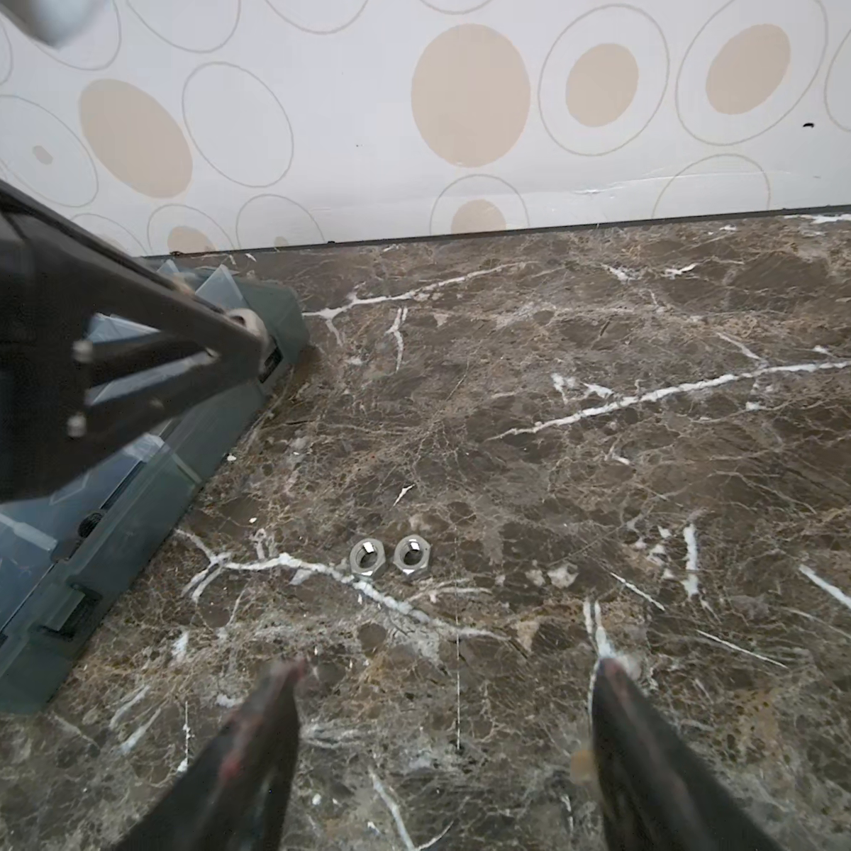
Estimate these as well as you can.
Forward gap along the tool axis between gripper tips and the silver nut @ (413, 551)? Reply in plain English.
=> About 0.163 meters, forward only.
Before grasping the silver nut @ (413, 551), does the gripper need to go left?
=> Yes.
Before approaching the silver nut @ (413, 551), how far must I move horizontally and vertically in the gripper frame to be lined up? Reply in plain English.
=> Move 0.019 meters to the left and 0.107 meters down.
